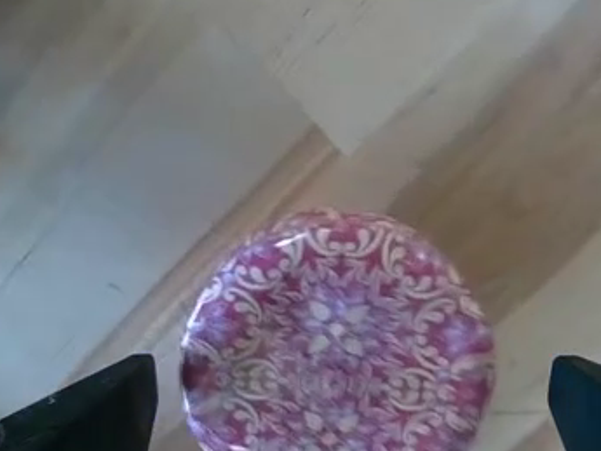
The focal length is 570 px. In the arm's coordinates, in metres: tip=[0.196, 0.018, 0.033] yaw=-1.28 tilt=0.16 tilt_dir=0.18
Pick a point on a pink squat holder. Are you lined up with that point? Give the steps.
Pink squat holder: at (338, 361)
Going straight down, the gripper lands at: (353, 388)
Error right in the picture ≈ -0.003 m
Error up in the picture ≈ 0.006 m
Picture right, in the arm's axes = (cos(yaw), sin(yaw)) = (cos(-1.28), sin(-1.28)) = (0.287, -0.958)
Picture up, in the arm's axes = (-sin(yaw), cos(yaw)) = (0.958, 0.287)
Move = error right × picture right + error up × picture up = -0.003 × (0.287, -0.958) + 0.006 × (0.958, 0.287) = (0.005, 0.005) m
Target = tip + move = (0.196, 0.018) + (0.005, 0.005) = (0.201, 0.023) m
Length of the move = √(0.005² + 0.005²) = 0.007 m
Lined up (within 0.02 m)? 0.007 < 0.02, so yes
